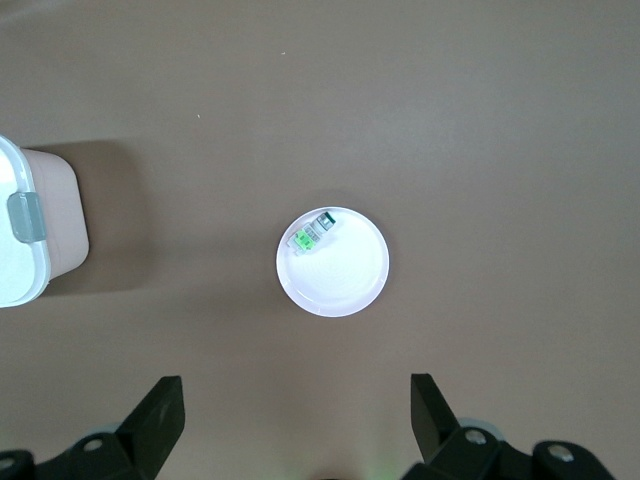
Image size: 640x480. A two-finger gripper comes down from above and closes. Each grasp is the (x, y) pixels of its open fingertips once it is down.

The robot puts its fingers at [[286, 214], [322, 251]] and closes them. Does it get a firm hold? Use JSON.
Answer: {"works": true}

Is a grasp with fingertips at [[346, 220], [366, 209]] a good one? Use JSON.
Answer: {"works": false, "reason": "slips"}

